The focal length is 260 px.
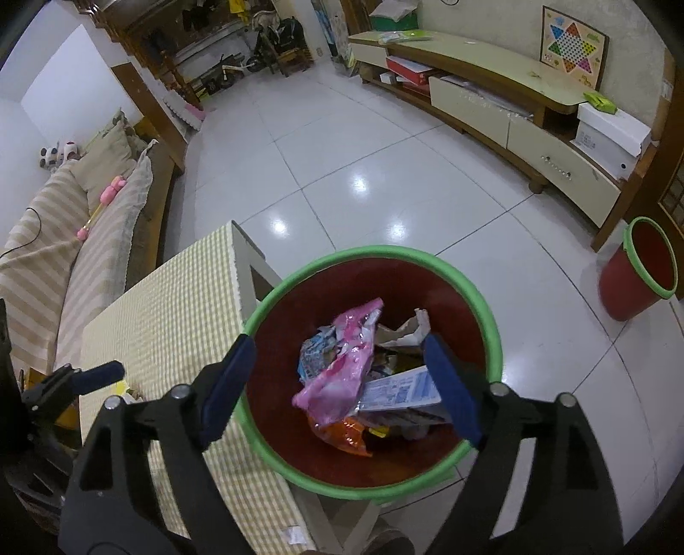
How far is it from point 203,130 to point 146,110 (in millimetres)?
810

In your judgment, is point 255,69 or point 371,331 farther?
point 255,69

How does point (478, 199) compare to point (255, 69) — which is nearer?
point (478, 199)

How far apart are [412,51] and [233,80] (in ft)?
11.50

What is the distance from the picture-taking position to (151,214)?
3.371 feet

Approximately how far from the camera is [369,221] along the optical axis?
890mm

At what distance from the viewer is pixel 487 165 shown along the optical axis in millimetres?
877

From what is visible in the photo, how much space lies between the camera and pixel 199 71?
2837 millimetres

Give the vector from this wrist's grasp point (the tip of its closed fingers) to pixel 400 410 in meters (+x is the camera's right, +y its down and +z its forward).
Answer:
(0.047, 0.076, 0.056)

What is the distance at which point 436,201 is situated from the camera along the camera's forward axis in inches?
33.70

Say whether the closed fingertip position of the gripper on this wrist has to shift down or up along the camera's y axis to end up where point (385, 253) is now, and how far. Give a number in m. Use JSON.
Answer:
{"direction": "up", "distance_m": 0.052}

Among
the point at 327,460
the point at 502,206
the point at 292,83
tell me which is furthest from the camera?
the point at 292,83

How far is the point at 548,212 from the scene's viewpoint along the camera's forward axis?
69.9 centimetres

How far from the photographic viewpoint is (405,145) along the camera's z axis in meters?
1.06

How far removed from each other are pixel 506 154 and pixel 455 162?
0.731 feet

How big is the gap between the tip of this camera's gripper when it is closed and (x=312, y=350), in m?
0.19

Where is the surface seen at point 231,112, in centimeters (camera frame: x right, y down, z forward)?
(-108.3, -156.6, 212.7)

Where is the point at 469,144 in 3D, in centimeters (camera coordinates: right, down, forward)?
(56.2, -54.3, 96.1)

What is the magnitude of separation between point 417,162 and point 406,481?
3.482 ft

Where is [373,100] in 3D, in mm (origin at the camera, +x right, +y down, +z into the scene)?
(202, -1036, 1377)

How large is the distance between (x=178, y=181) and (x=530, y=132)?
6.954 feet

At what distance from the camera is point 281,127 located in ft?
4.93

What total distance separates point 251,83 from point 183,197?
228.8 cm

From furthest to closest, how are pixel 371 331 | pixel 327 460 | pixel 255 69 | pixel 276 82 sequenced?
pixel 255 69
pixel 276 82
pixel 371 331
pixel 327 460

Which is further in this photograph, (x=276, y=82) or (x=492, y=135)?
(x=276, y=82)

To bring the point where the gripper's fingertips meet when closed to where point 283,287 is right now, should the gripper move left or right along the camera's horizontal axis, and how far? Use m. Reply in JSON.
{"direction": "left", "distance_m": 0.060}

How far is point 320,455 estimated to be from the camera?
0.746 feet
